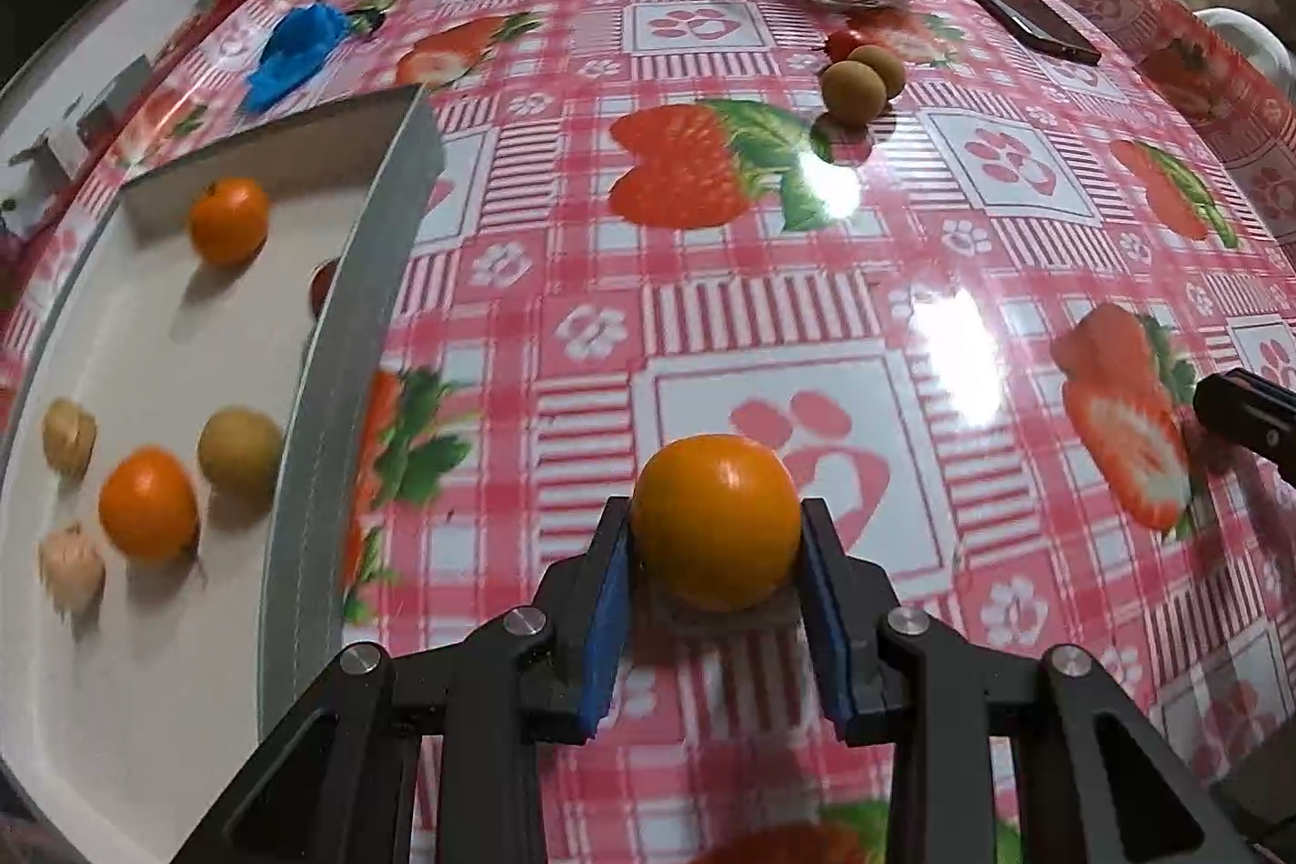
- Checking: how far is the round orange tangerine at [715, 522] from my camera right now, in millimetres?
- The camera is 96 mm from the round orange tangerine at [715, 522].
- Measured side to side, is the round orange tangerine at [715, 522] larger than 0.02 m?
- Yes
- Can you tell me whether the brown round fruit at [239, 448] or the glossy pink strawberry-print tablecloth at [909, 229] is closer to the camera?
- The brown round fruit, by the look of it.
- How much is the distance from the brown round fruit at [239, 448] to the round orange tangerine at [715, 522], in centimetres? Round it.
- Straight line: 12 cm.
